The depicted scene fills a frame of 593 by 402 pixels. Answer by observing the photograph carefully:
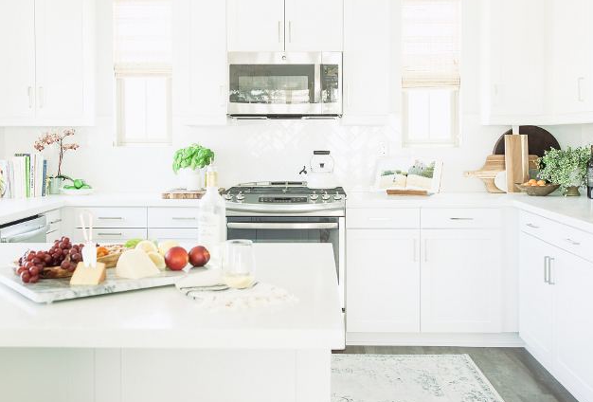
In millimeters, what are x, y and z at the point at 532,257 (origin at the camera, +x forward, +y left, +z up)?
(3188, -1352, -322)

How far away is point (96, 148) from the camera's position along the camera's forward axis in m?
4.22

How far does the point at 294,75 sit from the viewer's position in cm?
371

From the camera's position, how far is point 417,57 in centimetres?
411

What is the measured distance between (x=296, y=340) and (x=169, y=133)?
3459mm

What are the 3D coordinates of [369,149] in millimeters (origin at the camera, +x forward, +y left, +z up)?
(4146, -547, 384)

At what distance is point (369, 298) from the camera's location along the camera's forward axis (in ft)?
11.7

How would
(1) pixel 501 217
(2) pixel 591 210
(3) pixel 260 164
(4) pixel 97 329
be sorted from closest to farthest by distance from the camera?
(4) pixel 97 329 < (2) pixel 591 210 < (1) pixel 501 217 < (3) pixel 260 164

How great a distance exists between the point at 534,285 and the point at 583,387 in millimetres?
721

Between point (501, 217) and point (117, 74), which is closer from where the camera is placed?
point (501, 217)

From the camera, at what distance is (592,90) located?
3103 mm

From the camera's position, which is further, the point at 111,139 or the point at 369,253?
the point at 111,139

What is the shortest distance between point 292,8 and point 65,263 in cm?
283

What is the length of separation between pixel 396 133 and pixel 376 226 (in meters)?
0.94

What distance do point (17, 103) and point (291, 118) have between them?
188 cm

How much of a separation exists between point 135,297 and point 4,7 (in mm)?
3280

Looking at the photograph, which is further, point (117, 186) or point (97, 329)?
point (117, 186)

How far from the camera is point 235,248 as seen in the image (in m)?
1.25

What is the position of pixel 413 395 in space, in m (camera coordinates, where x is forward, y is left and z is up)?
(2.82, -0.59, -0.99)

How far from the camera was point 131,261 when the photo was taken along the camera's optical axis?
1.37m

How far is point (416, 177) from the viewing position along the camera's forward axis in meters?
3.87

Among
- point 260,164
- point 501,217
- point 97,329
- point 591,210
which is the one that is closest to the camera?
point 97,329

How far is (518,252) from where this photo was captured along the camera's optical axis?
3.49m
